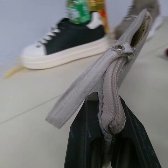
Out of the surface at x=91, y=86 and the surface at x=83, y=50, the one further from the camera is the surface at x=83, y=50.
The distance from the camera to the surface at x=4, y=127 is 8 inches.
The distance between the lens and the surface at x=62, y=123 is 3 inches.
